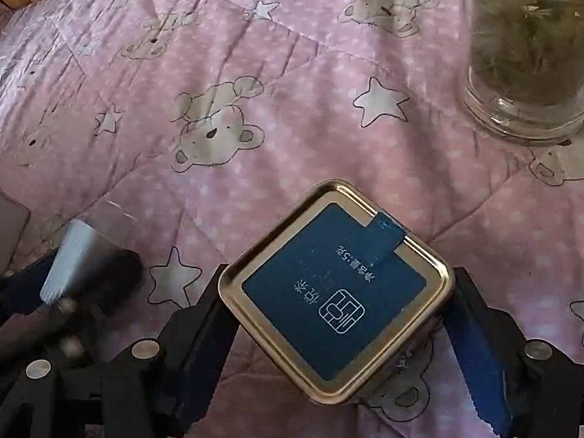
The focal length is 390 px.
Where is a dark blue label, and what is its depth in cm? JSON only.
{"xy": [336, 284], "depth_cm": 9.3}
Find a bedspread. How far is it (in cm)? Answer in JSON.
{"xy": [192, 86], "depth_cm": 23.0}
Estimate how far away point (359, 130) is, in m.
0.18
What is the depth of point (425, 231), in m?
0.14
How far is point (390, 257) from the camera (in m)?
0.10
